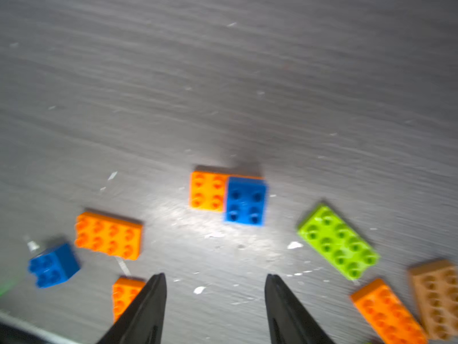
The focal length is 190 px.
Which direction, left or right in the image, do you nudge the orange brick at (379, 305) to move it farther from the blue brick at (247, 190)?
Answer:
Right
Which side, right or left, should the arm veer to deliberately nudge the green brick at (323, 230)?
Answer:
Right
If the image is rotated 180 degrees, which side of the green brick at (323, 230) does the blue brick at (247, 190) end up on: left or right?
Answer:
Right
Suppose the picture is drawn on a screen starting at its top row. Which shows up first, the orange brick at (379, 305) or the green brick at (323, 230)?
Answer:
The green brick
